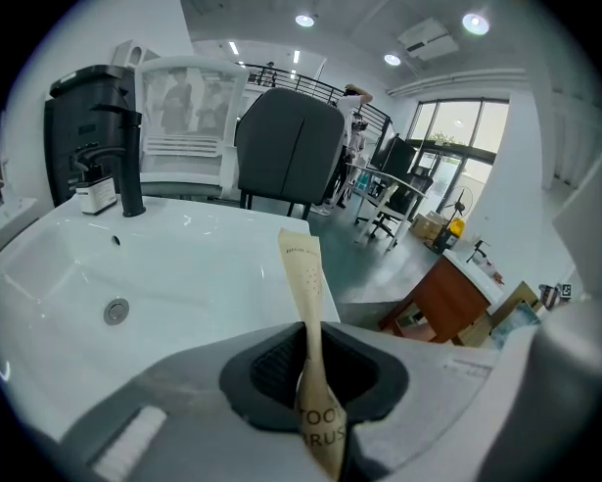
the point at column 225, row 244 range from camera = 0.20 meters
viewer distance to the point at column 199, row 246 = 0.18 meters
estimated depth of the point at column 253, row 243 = 0.22 meters
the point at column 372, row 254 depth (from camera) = 1.36 meters
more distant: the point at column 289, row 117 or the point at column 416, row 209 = the point at column 416, row 209
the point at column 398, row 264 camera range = 1.37 meters
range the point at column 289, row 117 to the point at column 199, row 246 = 0.48 meters
